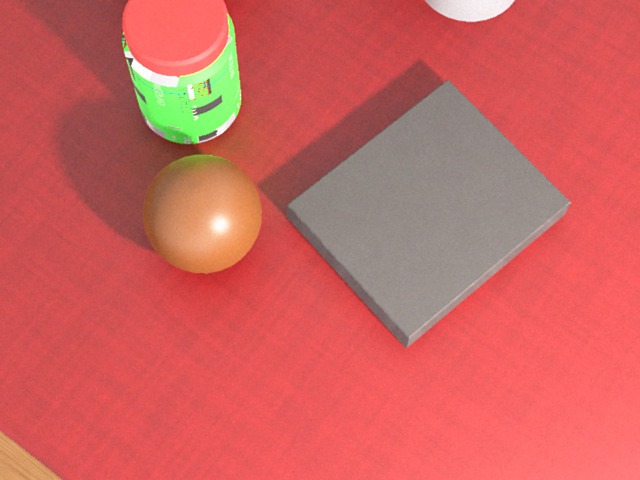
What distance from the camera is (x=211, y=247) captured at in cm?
63.8

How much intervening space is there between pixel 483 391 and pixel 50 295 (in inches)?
9.98

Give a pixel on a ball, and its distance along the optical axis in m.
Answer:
[202,213], 0.632 m

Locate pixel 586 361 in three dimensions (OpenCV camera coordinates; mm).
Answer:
(151, 69, 671)

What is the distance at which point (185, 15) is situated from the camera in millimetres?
637

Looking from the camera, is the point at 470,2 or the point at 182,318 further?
the point at 470,2

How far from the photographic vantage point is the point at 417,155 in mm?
693

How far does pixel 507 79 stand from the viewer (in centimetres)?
73.5

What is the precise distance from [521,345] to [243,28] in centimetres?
26.3

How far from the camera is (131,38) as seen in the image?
631mm

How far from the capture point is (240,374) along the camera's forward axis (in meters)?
0.666

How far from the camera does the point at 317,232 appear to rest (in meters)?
0.675

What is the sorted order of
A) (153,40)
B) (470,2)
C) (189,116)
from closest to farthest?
(153,40) < (189,116) < (470,2)

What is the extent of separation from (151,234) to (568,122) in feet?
0.872

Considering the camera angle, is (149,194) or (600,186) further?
(600,186)

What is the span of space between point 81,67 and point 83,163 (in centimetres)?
6.6

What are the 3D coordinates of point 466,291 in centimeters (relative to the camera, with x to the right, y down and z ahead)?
(8.3, 2.9, 66.7)

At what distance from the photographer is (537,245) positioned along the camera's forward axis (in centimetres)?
69.6
